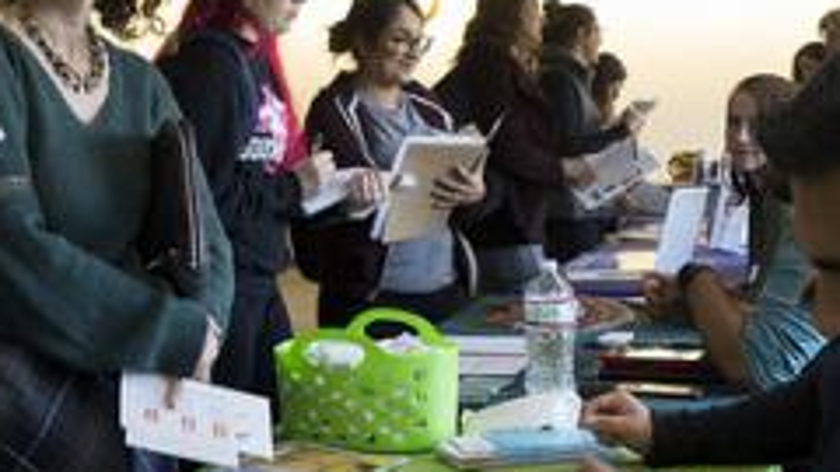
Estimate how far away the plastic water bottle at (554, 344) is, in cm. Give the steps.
Opposite edges: (550, 260), (550, 427)
Actual span ~ 27.8 cm
Span in the image = 427 - 260 = 167 px
Focal length ~ 1550 px
Depth = focal length * actual span / span in the image = 1550 * 27.8 / 167 = 258.0 cm
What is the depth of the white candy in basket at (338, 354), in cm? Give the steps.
Opposite edges: (304, 353), (365, 353)
Actual span ~ 8.3 cm
Span in the image = 365 - 304 = 61 px
Depth = focal length * actual span / span in the image = 1550 * 8.3 / 61 = 210.9 cm
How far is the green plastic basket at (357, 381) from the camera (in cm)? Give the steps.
Opposite edges: (277, 378), (460, 378)
Actual span ~ 24.6 cm
Span in the image = 460 - 277 = 183 px
Depth = focal length * actual span / span in the image = 1550 * 24.6 / 183 = 208.4 cm
